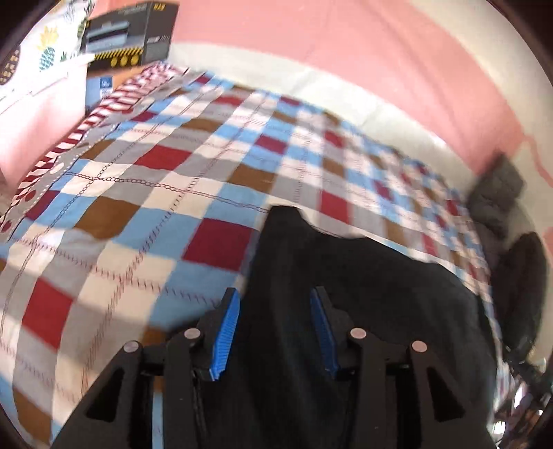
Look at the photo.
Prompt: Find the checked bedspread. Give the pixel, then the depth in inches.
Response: x=156, y=193, 10.0 inches

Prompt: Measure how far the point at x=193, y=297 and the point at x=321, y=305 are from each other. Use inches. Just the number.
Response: 5.8

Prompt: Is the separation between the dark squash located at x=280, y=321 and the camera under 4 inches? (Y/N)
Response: dark squash not found

